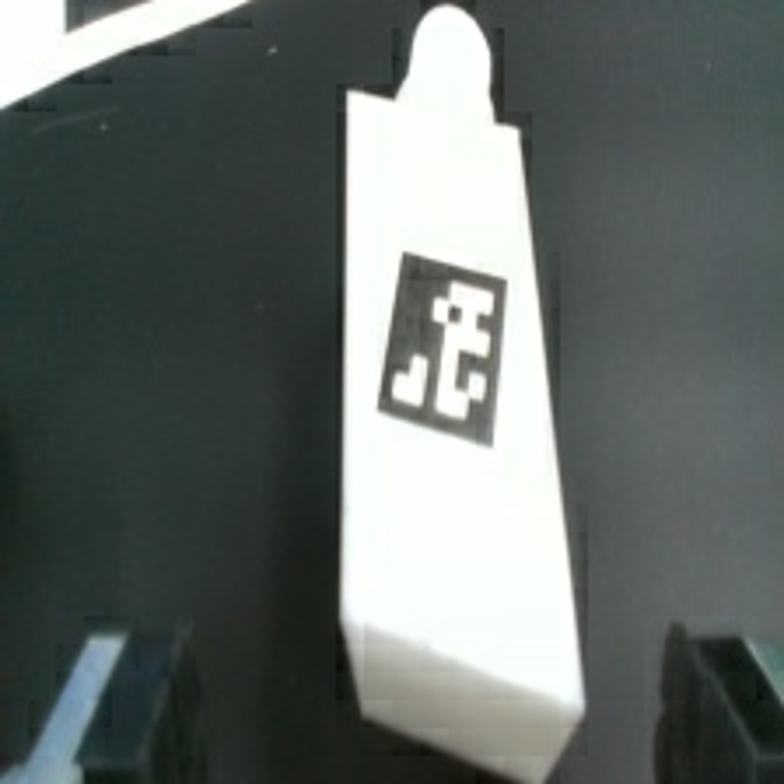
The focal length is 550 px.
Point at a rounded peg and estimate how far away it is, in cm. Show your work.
Location: (446, 54)
Edge pixels: (411, 50), (493, 69)
Span in the image = √((493 - 411)² + (69 - 50)²) = 84 px
True span ≈ 2.0 cm
Depth = focal length · true span / span in the image = 550 · 2.0 / 84 = 13.1 cm
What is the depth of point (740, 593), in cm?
11.4
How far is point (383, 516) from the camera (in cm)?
8.5
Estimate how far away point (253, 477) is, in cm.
12.7
